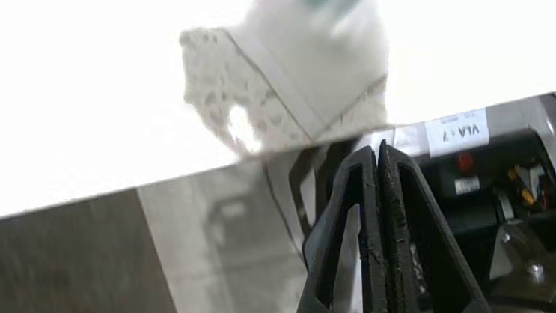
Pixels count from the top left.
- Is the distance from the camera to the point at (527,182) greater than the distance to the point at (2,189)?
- yes
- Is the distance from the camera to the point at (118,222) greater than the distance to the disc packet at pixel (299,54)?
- yes
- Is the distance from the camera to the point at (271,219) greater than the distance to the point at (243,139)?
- yes
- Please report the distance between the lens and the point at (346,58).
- 159 mm
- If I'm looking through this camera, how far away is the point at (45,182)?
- 173 mm
